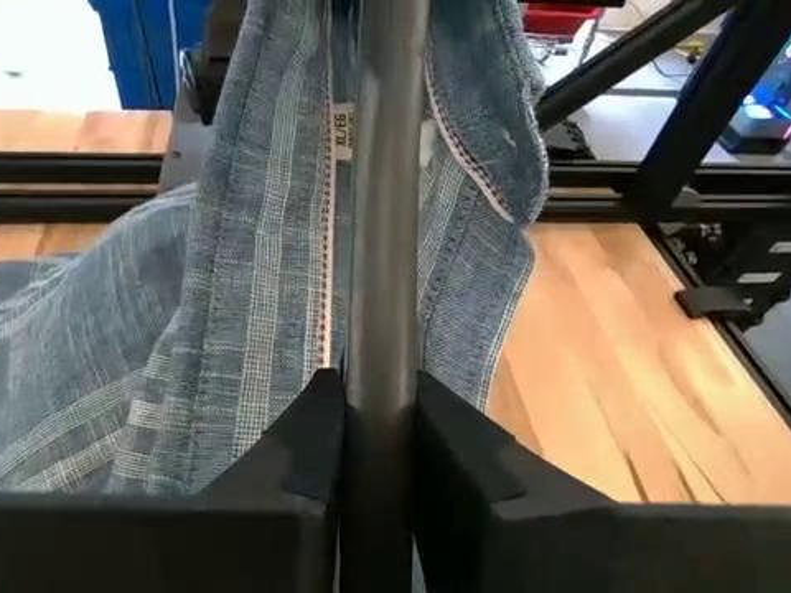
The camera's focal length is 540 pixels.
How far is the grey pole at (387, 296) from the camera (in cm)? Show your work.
Physical size ~ 1.1 cm
Endpoints: (351, 295), (415, 297)
Apparent size = sqrt((415 - 351)**2 + (297 - 295)**2) = 64 px
Depth = focal length * physical size / apparent size = 540 * 1.1 / 64 = 9.3 cm
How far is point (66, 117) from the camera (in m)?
0.541
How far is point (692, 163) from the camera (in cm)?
45.7
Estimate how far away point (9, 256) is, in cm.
41.0
